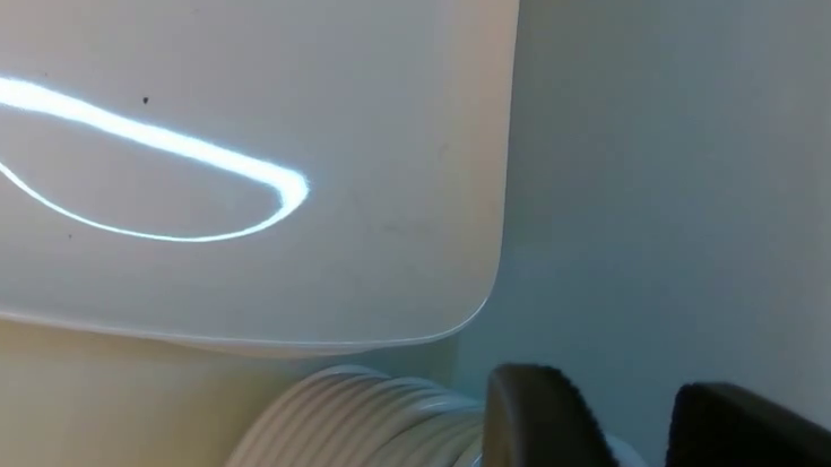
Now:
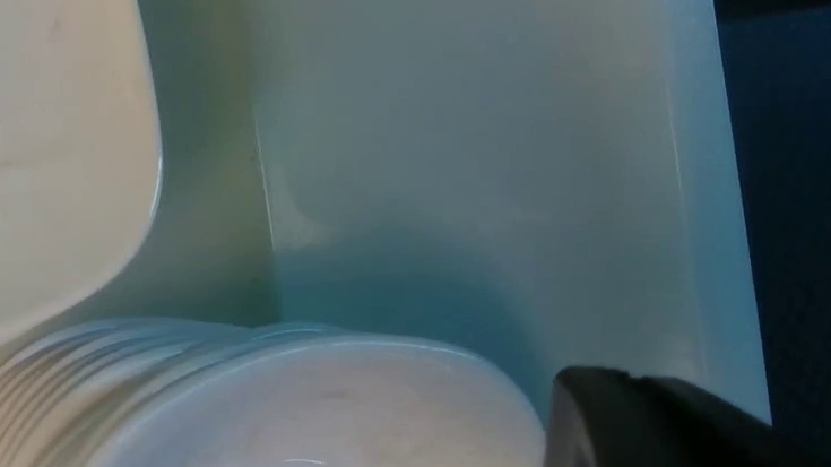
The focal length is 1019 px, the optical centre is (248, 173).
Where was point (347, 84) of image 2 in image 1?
[578, 264]
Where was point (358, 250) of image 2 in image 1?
hidden
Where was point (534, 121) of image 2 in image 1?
[752, 332]
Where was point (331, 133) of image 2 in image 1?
[549, 296]
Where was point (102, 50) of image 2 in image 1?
[475, 174]
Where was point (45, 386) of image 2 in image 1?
[369, 395]
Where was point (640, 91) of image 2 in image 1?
out of view
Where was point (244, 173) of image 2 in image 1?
hidden
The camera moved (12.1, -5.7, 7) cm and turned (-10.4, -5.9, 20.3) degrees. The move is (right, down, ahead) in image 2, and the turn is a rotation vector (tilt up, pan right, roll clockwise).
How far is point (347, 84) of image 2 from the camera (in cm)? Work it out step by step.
Same point in image 1: (578, 264)
Lens distortion: small
Corrected for the turn = (578, 264) rotated by (10.4, 5.9, -20.3) degrees = (679, -64)
Shift in x = 679 - 347 = 332 px
Pixels from centre = 679 - 248 = 431 px
Depth = (focal length * move right - pixels from centre * move ahead) / shift = (1019 * 12.1 - 431 * 7) / 332 = (12329.9 - 3017) / 332 = 9312.9 / 332 = 28.1 cm
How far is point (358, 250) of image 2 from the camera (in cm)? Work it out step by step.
Same point in image 1: hidden, so can't triangulate
Depth by eye: about 28.7 cm
